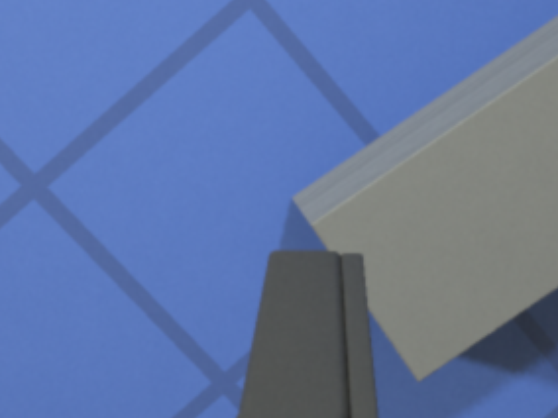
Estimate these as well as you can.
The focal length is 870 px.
**how far away is the surface at x=158, y=128 from the block at x=521, y=175
I need it in m. A rough figure will do. Tell me briefly.**
roughly 0.07 m

**Using depth, how far is the surface at x=226, y=316 from the surface at x=427, y=26 (m)? A rough figure will do. Tell me briefly.**
Roughly 0.07 m.

**How far apart are the surface at x=103, y=99 and the surface at x=301, y=148 in real space, point to point (m)? A rough figure will do. Tell me briefly.**
Around 0.04 m.

**I want to know how far the surface at x=246, y=48 is from the surface at x=443, y=232. I need it in m. A rough figure will do. Tell me briefly.**
Best guess: 0.05 m.

**Estimate how far from the lens the surface at x=427, y=26 is. I need it in m. A rough figure will do. Tell me briefly.**
Approximately 0.18 m.

**Looking at this photo, what's the depth of the block at x=521, y=175 (m)? A rough figure will do. Tell me briefly.**
It's about 0.16 m away.

